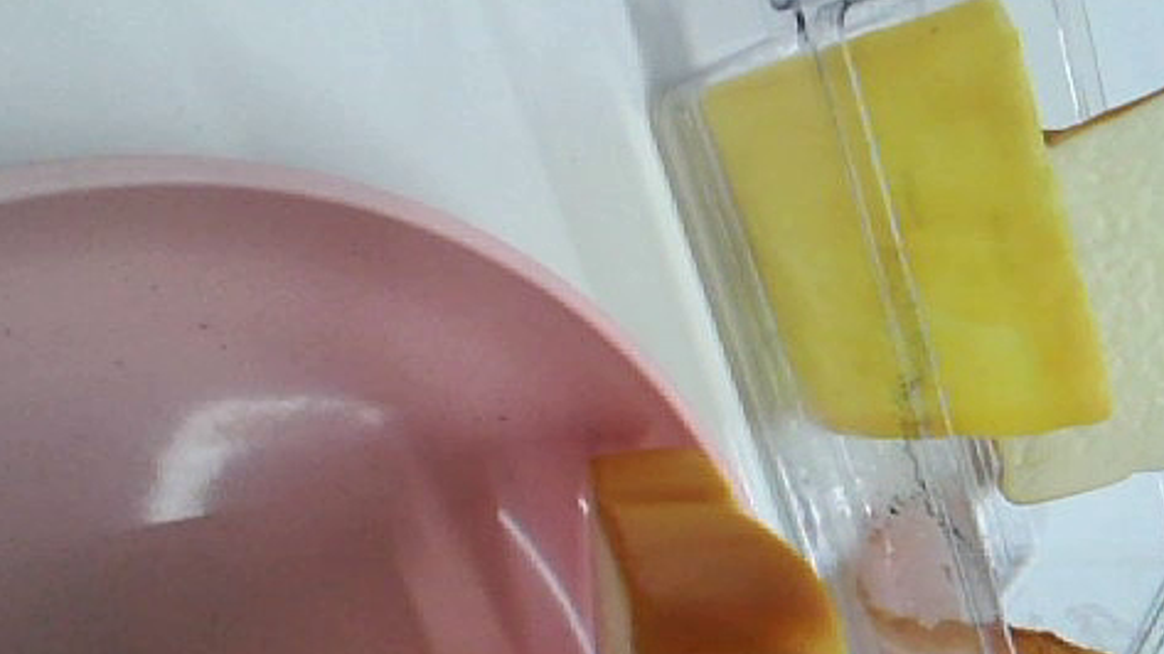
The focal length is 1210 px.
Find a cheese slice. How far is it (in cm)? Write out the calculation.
Location: (965, 266)
Edges: (850, 41), (978, 434)
Size in pixels = √((978 − 850)² + (434 − 41)²) = 413 px
Real size ≈ 7.9 cm
Distance = focal length × real size / size in pixels = 1210 × 7.9 / 413 = 23.1 cm
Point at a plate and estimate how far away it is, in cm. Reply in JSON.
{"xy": [281, 421], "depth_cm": 17.5}
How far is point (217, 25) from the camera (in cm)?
18.0
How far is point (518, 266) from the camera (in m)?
0.178
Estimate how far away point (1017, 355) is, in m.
0.231
